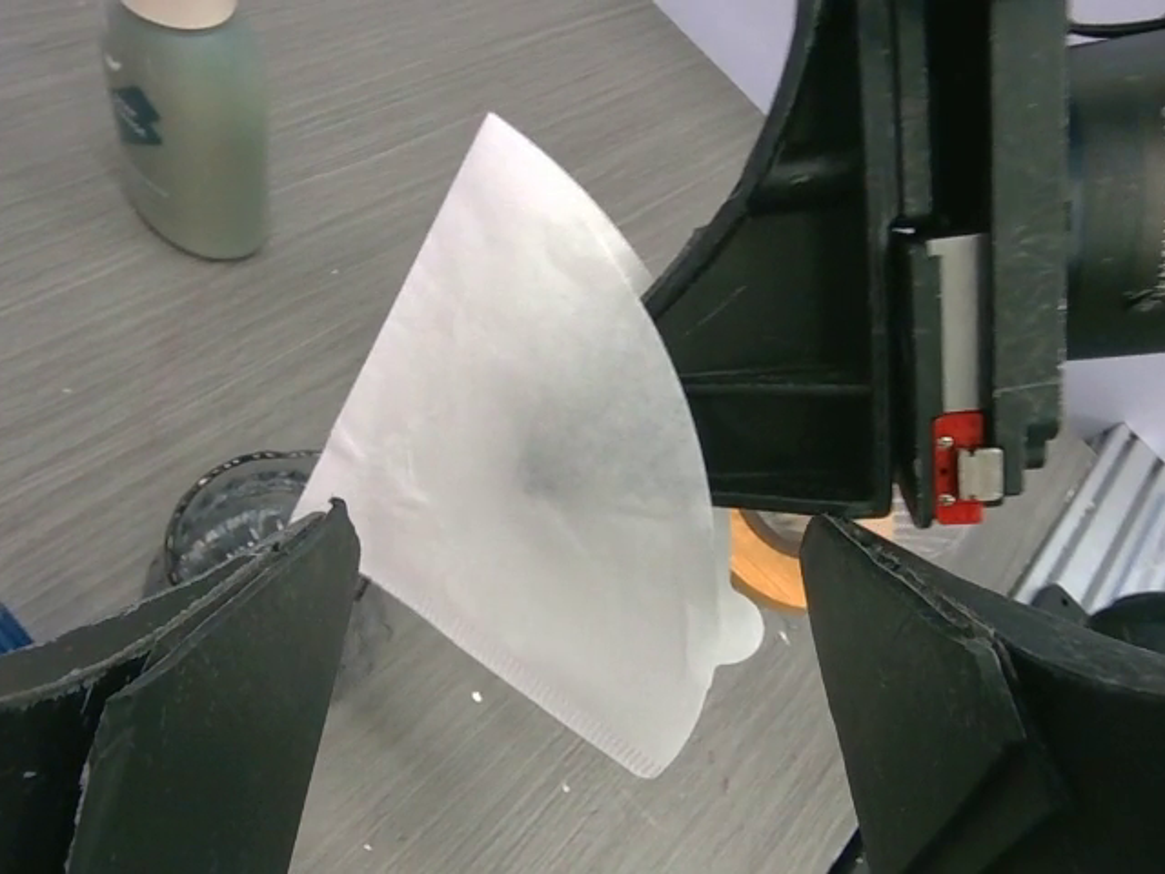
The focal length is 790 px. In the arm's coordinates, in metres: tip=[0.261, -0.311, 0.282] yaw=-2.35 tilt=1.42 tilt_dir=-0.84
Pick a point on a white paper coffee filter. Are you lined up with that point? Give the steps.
White paper coffee filter: pixel (512, 463)
Going straight down, the gripper lands at: (543, 585)
Error right in the picture ~ -0.012 m
Error up in the picture ~ 0.021 m
Picture right, in the arm's axes = (cos(yaw), sin(yaw)) = (cos(-2.35), sin(-2.35)) = (-0.703, -0.711)
Picture up, in the arm's axes = (-sin(yaw), cos(yaw)) = (0.711, -0.703)
Move = error right * picture right + error up * picture up = -0.012 * (-0.703, -0.711) + 0.021 * (0.711, -0.703) = (0.023, -0.006) m
Goal = tip + move = (0.261, -0.311) + (0.023, -0.006) = (0.284, -0.317) m
Length of the move = sqrt(0.023**2 + (-0.006)**2) = 0.024 m
Lined up (within 0.02 m)? 0.024 >= 0.02, so no
